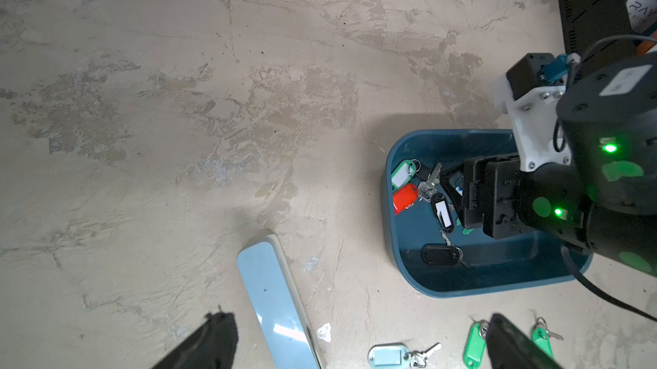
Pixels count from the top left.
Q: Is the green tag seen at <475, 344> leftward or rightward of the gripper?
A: Going by the photo, right.
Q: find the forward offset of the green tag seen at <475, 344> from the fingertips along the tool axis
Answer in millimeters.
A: Approx. 129mm.
